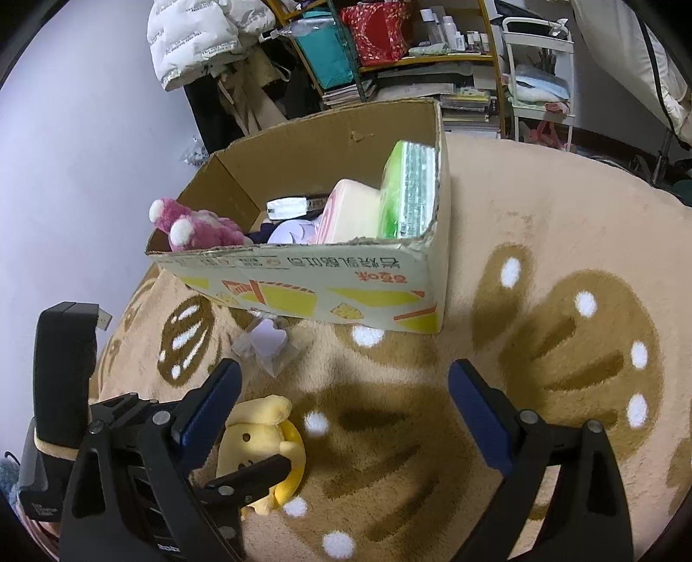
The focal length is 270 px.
The camera sees point (184, 317) at a depth of 293 mm.
The distance from the camera to point (494, 264) exceeds that to point (236, 476) by 94 mm.
The nearer to the camera, of point (249, 280) and point (337, 78), is point (249, 280).
